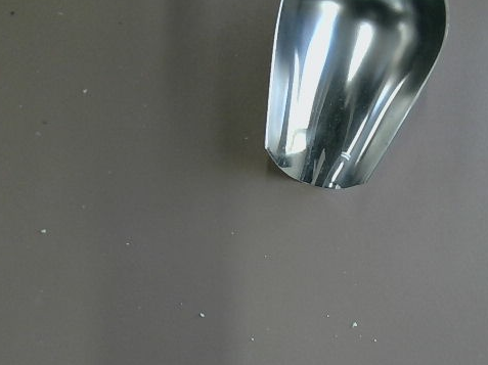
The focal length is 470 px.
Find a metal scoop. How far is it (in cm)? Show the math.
Position in the image: (359, 38)
Opposite edges: (271, 70), (423, 85)
Apparent span = sqrt((423 - 271)^2 + (85 - 70)^2) = 153 px
Real span: about 9.2 cm
Depth = focal length * real span / apparent span = 470 * 9.2 / 153 = 28.3 cm
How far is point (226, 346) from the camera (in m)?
0.319
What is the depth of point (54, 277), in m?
0.314
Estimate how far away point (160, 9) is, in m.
0.308
